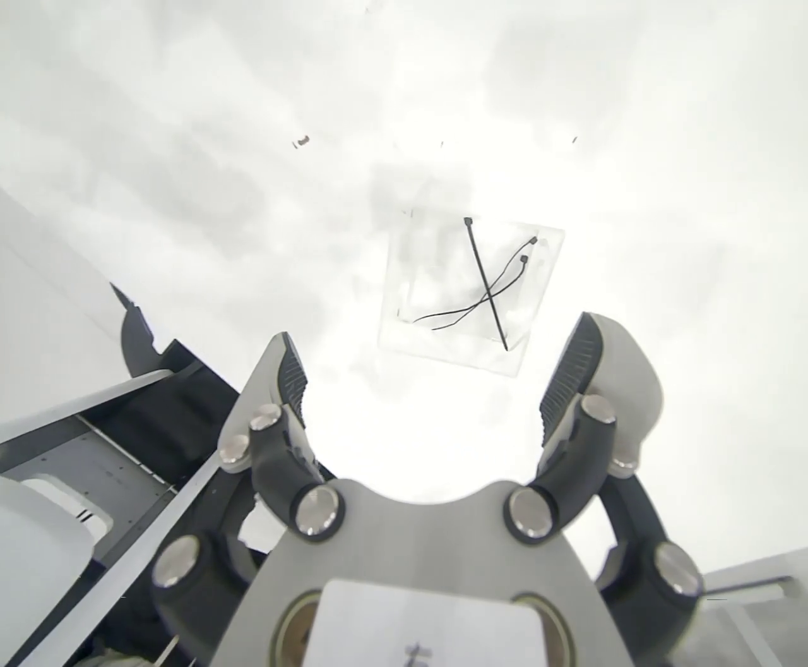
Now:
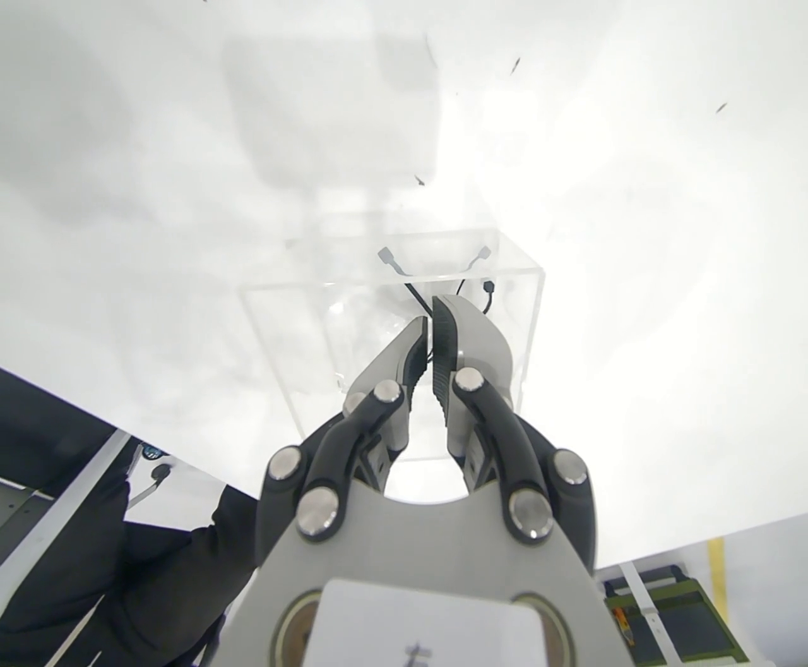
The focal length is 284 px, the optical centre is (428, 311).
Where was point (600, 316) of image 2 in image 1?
[545, 286]
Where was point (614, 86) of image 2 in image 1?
[500, 143]
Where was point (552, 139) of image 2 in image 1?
[472, 176]
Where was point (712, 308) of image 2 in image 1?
[638, 272]
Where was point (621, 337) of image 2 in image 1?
[570, 303]
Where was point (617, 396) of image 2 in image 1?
hidden
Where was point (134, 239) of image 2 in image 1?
[260, 264]
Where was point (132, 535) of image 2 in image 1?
hidden
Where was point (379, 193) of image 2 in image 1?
[380, 221]
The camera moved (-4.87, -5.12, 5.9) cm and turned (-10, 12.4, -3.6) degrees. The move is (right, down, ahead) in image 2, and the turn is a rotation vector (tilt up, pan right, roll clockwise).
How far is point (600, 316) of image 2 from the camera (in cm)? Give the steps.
Same point in image 1: (545, 286)
Lens distortion: small
Corrected for the turn = (545, 286) rotated by (10, -12.4, 3.6) degrees = (483, 243)
Parallax in x = 483 - 600 = -117 px
Pixels from centre = 483 - 428 = 55 px
Depth = (focal length * move right - pixels from centre * move ahead) / parallax = (284 * (-4.87) - 55 * 5.9) / (-117) = (-1383.08 - 324.5) / (-117) = -1707.58 / (-117) = 14.6 cm
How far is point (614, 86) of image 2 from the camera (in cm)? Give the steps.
Same point in image 1: (500, 143)
Lens distortion: small
Corrected for the turn = (500, 143) rotated by (10, -12.4, 3.6) degrees = (455, 79)
Parallax in x = 455 - 614 = -159 px
Pixels from centre = 455 - 428 = 27 px
Depth = (focal length * move right - pixels from centre * move ahead) / parallax = (284 * (-4.87) - 27 * 5.9) / (-159) = (-1383.08 - 159.3) / (-159) = -1542.38 / (-159) = 9.7 cm
